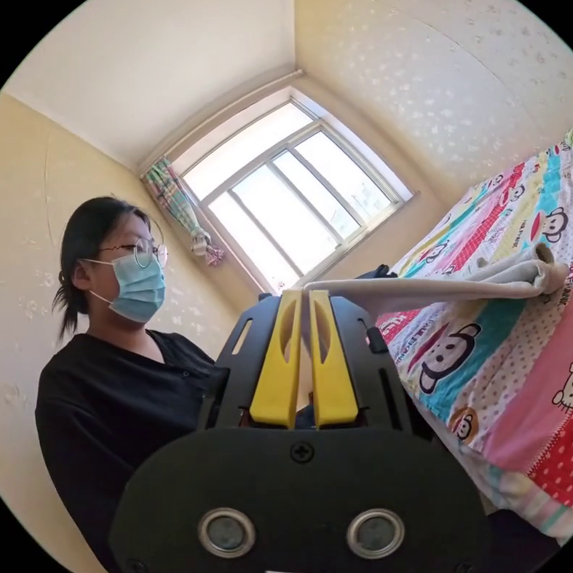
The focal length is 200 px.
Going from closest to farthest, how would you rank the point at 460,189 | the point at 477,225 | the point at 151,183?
the point at 477,225 → the point at 460,189 → the point at 151,183

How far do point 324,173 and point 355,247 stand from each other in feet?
4.78

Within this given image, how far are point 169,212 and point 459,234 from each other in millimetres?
3692

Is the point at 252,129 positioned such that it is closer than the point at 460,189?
No

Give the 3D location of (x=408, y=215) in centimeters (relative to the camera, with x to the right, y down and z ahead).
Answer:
(171.1, -101.8, 244.4)

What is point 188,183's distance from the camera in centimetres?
321.9

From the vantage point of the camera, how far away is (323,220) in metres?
2.90

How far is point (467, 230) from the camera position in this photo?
108.2cm

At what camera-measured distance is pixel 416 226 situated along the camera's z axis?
2404 millimetres

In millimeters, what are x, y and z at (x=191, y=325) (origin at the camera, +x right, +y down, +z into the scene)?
(-840, 329, 1653)

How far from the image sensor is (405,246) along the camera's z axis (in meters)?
2.40

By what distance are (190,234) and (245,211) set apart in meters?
0.92

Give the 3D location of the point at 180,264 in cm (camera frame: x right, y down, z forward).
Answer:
(-130.5, -27.5, 231.8)

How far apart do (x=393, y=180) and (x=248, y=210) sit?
7.607 feet

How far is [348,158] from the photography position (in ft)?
9.76

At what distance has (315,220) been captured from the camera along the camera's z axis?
9.601ft

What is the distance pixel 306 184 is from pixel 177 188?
204.1cm

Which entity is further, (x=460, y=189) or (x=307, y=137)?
(x=307, y=137)

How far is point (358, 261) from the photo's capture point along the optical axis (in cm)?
250.1

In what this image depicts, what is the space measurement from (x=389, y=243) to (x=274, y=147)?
98.47 inches

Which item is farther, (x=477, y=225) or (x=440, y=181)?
(x=440, y=181)

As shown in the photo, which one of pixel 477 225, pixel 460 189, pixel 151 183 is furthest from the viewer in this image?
pixel 151 183

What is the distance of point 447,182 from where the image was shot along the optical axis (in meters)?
2.09
